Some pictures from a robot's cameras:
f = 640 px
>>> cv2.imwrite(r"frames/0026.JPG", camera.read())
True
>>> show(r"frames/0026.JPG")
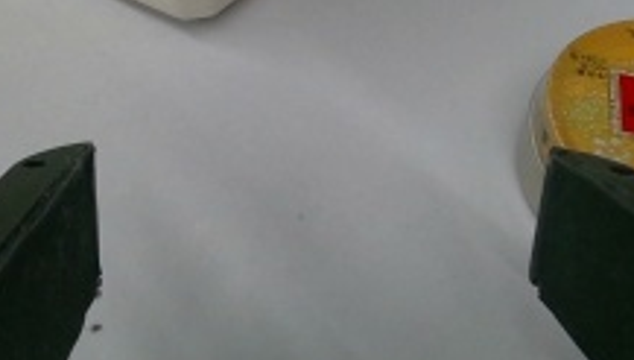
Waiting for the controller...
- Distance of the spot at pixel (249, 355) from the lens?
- 0.138 m
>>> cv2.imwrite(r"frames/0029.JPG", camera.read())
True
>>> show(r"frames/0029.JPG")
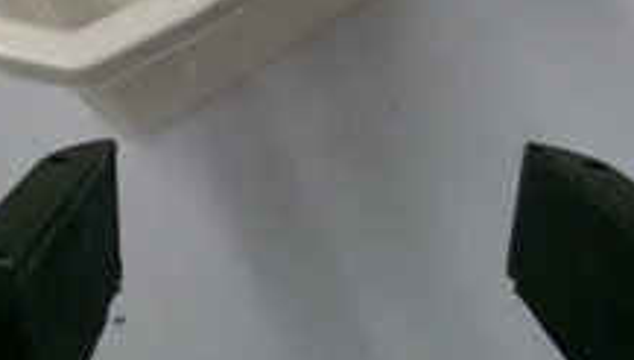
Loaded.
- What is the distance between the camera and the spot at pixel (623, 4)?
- 0.273 m
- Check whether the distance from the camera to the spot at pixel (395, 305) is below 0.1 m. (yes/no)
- no
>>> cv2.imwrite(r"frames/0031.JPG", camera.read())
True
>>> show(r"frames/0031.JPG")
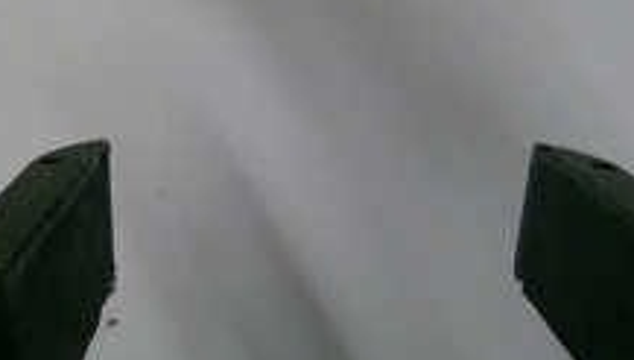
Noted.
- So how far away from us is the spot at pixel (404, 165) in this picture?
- 0.166 m
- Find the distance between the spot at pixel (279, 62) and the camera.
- 0.166 m
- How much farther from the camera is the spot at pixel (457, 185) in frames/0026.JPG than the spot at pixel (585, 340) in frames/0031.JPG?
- 0.074 m
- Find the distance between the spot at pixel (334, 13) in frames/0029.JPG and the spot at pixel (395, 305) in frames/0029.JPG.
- 0.111 m
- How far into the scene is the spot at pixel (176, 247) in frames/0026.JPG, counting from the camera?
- 0.150 m
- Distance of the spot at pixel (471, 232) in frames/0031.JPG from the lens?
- 0.166 m
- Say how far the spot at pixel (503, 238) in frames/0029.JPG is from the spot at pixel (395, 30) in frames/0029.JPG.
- 0.091 m
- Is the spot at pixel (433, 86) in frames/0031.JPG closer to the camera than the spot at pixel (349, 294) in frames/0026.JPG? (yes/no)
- no
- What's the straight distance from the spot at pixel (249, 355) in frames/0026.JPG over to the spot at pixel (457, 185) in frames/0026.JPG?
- 0.067 m
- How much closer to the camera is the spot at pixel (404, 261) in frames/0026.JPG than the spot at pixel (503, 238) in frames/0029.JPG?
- 0.101 m
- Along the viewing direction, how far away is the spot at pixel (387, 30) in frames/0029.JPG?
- 0.252 m
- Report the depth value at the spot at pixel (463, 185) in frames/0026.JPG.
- 0.165 m
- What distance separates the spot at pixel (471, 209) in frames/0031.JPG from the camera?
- 0.167 m
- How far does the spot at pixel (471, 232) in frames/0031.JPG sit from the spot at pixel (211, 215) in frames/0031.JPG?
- 0.066 m
